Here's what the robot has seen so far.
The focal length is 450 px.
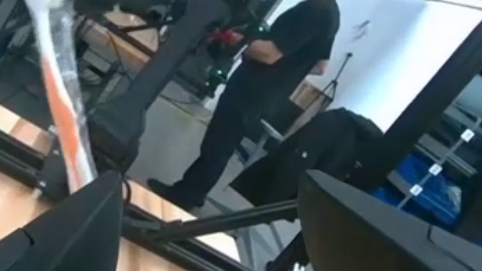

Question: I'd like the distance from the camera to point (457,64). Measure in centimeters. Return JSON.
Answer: {"value_cm": 68}

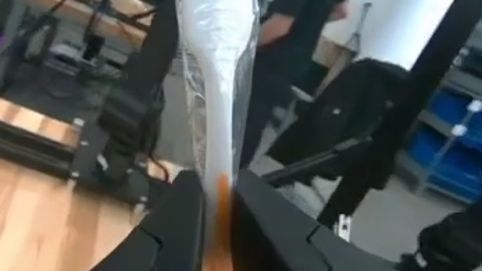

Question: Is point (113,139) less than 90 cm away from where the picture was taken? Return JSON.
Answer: {"value": true}

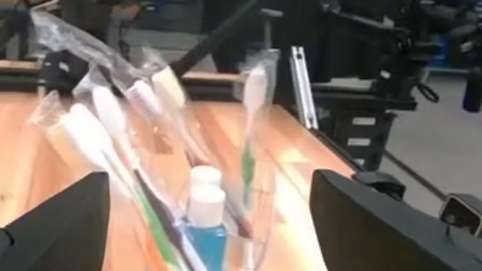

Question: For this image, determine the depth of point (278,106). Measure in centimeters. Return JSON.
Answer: {"value_cm": 82}

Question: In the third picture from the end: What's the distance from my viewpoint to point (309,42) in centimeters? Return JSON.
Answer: {"value_cm": 219}

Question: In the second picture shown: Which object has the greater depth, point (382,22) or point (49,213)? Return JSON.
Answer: {"value": "point (382,22)"}

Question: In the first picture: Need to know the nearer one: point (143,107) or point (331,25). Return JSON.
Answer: {"value": "point (143,107)"}

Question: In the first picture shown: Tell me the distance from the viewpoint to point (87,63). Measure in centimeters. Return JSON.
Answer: {"value_cm": 298}

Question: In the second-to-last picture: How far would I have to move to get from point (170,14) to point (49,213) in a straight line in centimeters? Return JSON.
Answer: {"value_cm": 31}

